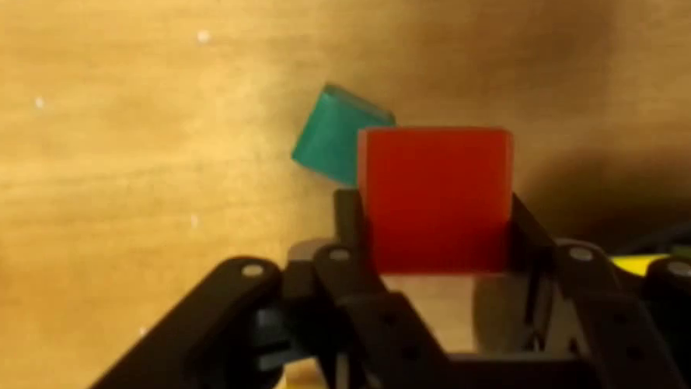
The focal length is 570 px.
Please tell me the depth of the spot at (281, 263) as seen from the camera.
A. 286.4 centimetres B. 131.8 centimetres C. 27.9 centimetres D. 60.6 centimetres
C
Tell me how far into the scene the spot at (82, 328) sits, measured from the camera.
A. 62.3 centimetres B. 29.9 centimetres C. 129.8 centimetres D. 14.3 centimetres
B
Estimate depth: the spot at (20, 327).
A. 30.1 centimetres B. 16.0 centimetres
A
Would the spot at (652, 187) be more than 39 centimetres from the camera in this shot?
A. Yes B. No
B
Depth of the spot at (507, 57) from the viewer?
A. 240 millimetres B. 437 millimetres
A
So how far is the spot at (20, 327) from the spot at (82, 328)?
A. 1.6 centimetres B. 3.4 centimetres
B
